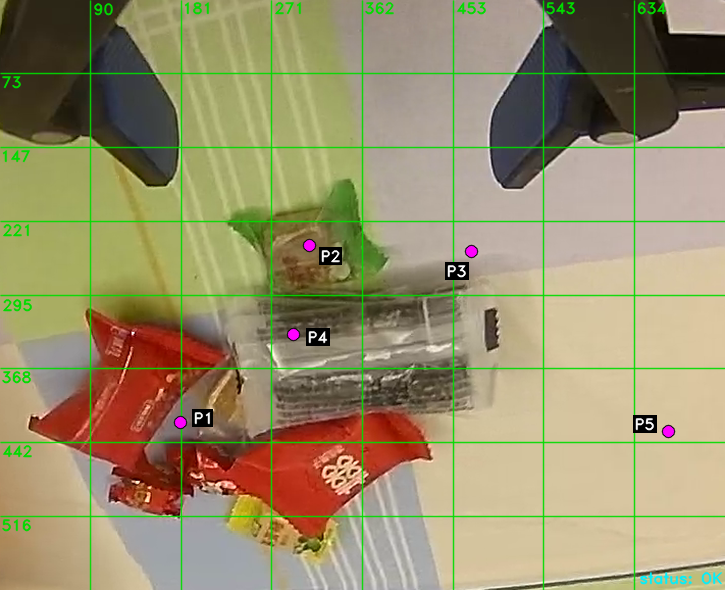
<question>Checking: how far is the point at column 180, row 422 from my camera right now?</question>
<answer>11.7 inches</answer>
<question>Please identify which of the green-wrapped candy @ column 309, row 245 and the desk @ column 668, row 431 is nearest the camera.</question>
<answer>The green-wrapped candy</answer>
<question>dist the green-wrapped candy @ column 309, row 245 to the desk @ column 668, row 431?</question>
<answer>6.3 inches</answer>
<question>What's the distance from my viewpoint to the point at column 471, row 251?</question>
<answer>9.7 inches</answer>
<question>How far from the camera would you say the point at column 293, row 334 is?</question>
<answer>9.7 inches</answer>
